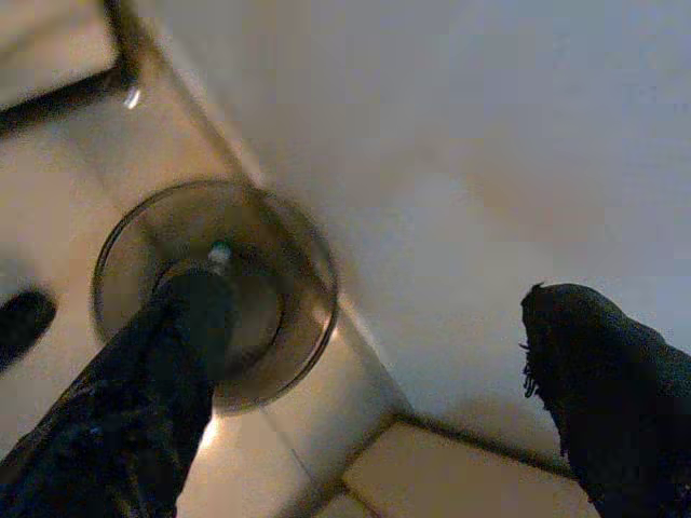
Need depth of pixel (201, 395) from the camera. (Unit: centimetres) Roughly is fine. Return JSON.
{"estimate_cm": 7}
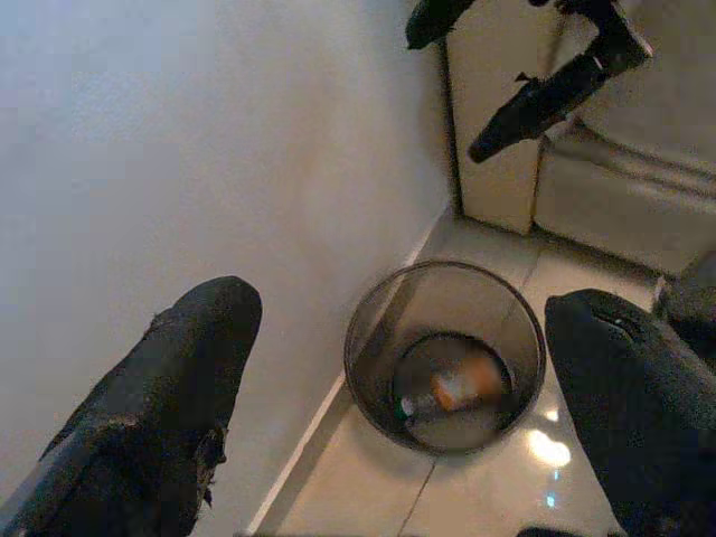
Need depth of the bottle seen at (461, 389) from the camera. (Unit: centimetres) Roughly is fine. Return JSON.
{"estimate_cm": 75}
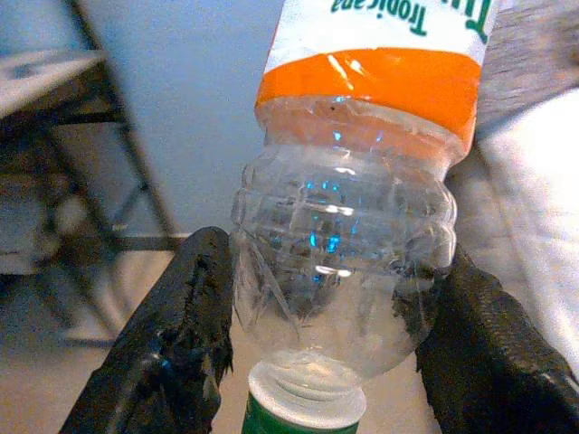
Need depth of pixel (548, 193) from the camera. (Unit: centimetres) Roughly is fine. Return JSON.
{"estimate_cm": 41}
